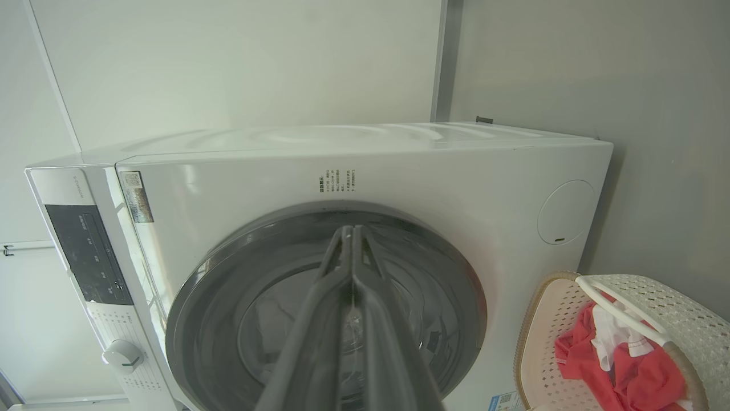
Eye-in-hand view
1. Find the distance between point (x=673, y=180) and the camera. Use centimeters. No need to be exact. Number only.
35
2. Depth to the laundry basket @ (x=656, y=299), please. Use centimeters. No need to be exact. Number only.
32
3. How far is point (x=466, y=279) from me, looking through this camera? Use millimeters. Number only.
415
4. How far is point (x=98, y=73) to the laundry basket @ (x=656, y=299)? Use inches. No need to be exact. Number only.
51
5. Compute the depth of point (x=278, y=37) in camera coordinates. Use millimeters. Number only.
793
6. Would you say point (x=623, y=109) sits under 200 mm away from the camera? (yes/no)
No.
